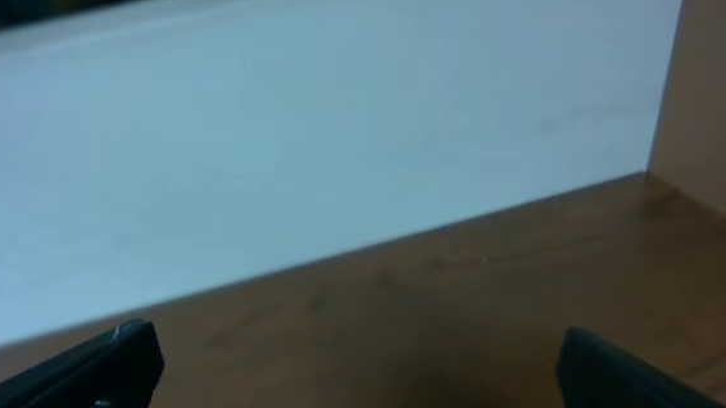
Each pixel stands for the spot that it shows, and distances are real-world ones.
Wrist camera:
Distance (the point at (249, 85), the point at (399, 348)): 0.344 metres
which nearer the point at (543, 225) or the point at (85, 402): The point at (85, 402)
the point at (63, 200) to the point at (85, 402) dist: 0.528 metres
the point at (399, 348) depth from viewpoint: 0.470 metres
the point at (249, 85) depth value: 0.473 metres
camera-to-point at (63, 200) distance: 0.492 metres
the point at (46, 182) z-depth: 0.478 metres
